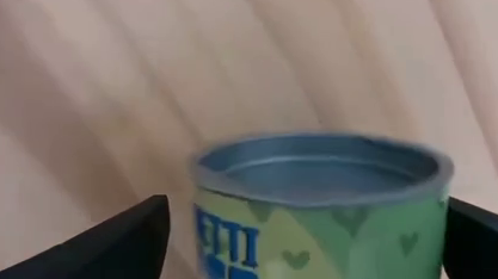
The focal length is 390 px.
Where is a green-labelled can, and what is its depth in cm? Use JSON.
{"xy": [321, 239], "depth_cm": 7.1}
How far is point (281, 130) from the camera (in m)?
0.131
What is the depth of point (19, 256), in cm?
12.6
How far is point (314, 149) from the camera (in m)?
0.120
